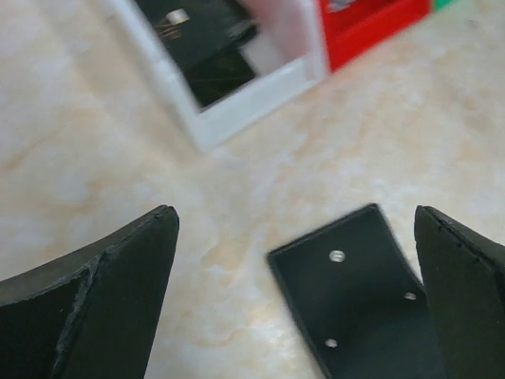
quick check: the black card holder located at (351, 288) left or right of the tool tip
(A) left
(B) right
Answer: B
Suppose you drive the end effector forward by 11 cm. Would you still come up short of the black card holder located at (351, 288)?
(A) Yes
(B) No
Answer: B
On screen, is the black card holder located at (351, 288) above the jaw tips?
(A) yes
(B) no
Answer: B
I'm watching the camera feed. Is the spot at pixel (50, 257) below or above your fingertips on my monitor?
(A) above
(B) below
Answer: B
